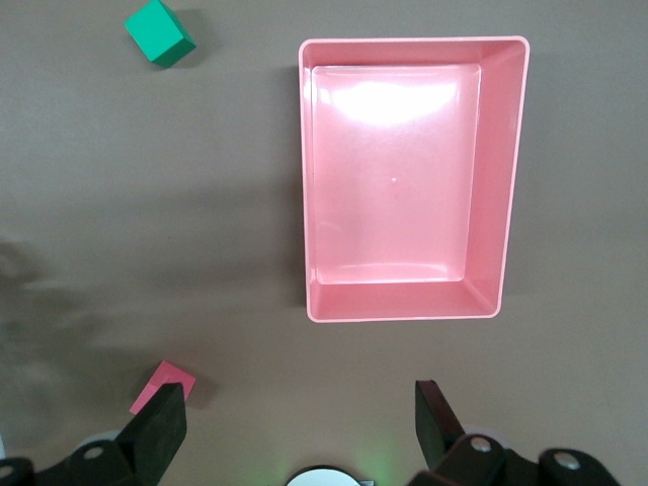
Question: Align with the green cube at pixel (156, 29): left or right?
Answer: Looks like left.

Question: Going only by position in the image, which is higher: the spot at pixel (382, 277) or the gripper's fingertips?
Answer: The spot at pixel (382, 277) is higher in the image.

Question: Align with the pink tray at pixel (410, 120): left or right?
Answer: Looks like right.

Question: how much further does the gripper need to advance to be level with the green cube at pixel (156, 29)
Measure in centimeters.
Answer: 30.8 cm or so.

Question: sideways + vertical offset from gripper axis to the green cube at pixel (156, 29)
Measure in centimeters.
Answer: Go 17.8 cm left and 26.8 cm up.

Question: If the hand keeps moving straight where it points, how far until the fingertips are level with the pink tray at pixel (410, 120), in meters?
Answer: Roughly 0.375 m.

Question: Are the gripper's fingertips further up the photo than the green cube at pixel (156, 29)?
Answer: No.

